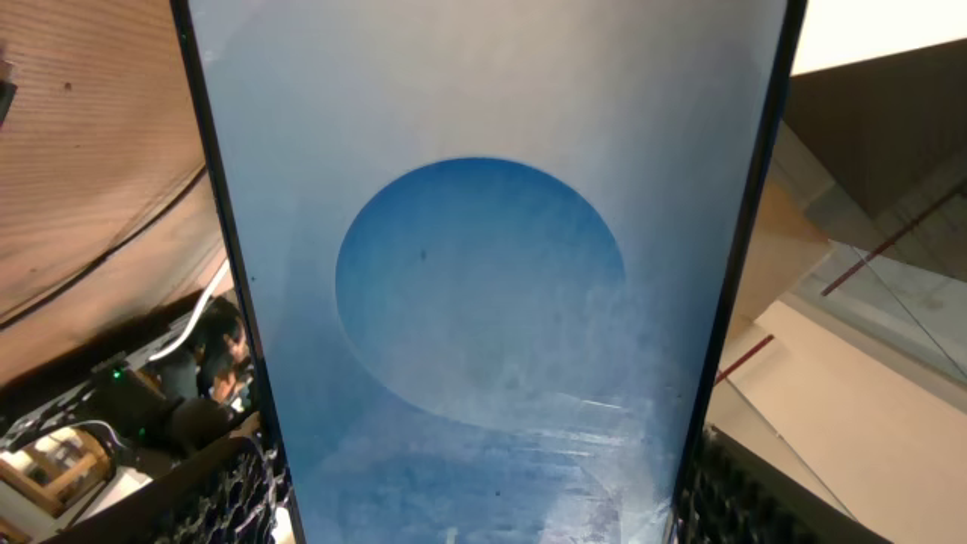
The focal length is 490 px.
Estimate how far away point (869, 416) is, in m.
2.141
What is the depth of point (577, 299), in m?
0.078
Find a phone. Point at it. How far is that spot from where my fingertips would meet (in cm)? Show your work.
Where the fingertips would meet: pixel (482, 446), depth ~ 9.5 cm
Phone: pixel (488, 157), depth ~ 7.0 cm
Forward = object depth - fingertip depth = 7.0 - 9.5 = -2.5 cm
Right of the fingertips ~ 0.1 cm
Down from the fingertips ~ -5.0 cm
Straight-line distance = sqrt(forward**2 + right**2 + down**2) = sqrt((-2.5)**2 + 0.1**2 + (-5.0)**2) = 5.6 cm
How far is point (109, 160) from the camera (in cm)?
28.1
